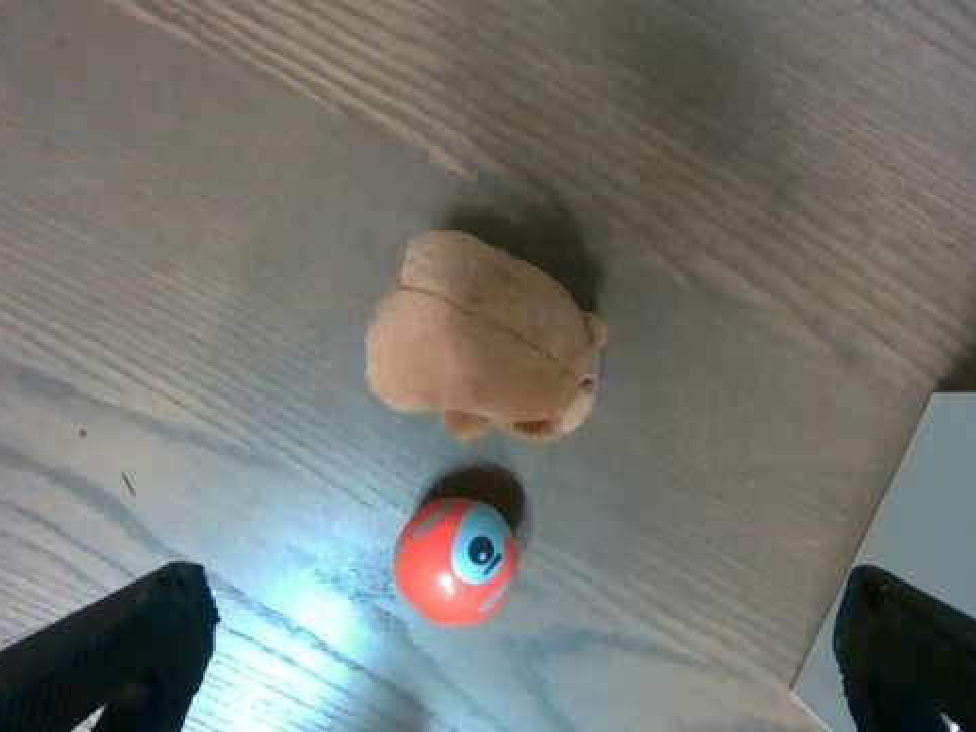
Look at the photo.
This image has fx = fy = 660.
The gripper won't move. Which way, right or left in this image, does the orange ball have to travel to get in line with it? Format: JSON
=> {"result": "right"}
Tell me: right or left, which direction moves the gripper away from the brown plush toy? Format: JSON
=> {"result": "right"}
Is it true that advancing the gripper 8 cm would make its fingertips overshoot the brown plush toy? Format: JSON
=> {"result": false}
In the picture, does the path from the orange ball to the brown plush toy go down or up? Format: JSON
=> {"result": "up"}
